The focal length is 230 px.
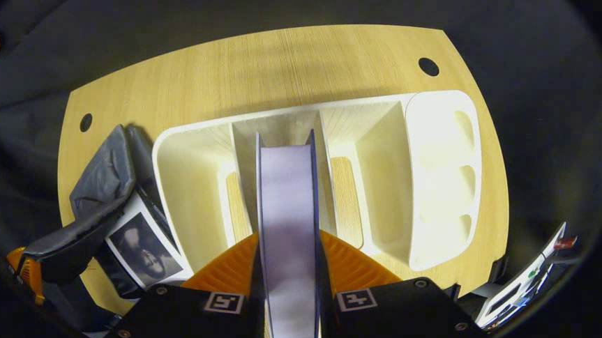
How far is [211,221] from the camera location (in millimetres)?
304

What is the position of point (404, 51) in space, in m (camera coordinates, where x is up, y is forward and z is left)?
(0.290, 0.402, -0.243)

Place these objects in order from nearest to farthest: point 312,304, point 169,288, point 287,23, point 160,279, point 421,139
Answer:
point 169,288 → point 312,304 → point 421,139 → point 160,279 → point 287,23

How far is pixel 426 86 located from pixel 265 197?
0.44 metres

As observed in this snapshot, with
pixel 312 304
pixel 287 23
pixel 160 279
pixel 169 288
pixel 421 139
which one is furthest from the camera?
pixel 287 23

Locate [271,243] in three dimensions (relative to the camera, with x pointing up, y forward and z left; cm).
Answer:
(-5.2, 12.9, 1.7)

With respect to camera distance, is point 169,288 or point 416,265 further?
point 416,265

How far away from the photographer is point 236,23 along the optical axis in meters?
0.36

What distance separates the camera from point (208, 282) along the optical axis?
8.6 cm

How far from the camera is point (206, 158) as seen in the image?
29.3cm

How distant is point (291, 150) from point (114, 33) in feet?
1.56

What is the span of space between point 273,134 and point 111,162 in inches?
12.93

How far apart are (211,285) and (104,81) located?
2.263ft

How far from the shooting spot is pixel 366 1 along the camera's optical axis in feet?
1.05

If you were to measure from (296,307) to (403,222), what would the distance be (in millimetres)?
163

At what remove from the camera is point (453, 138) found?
0.698 ft

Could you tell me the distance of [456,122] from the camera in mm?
209

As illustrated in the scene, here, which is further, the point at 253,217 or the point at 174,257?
the point at 174,257

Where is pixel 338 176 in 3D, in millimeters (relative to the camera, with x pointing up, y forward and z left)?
(-15, 364, -62)

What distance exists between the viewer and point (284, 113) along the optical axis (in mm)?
192

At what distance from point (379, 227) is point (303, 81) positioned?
1.040 ft

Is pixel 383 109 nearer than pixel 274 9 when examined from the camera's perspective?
Yes

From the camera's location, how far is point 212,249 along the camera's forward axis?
0.29m
